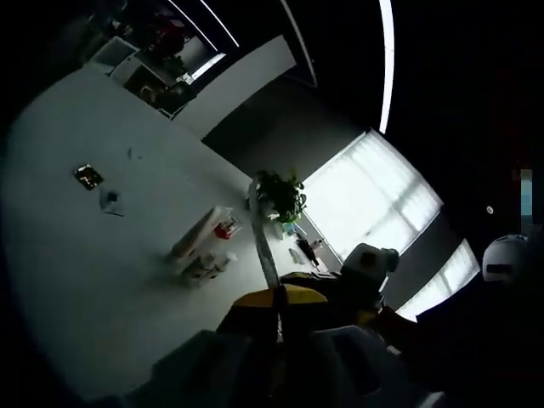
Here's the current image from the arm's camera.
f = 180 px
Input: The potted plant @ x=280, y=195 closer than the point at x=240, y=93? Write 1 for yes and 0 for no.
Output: 1
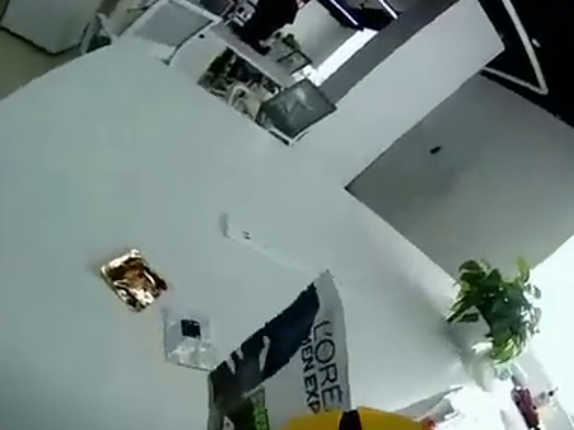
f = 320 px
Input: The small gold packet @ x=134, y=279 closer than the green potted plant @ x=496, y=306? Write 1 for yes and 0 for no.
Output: 1
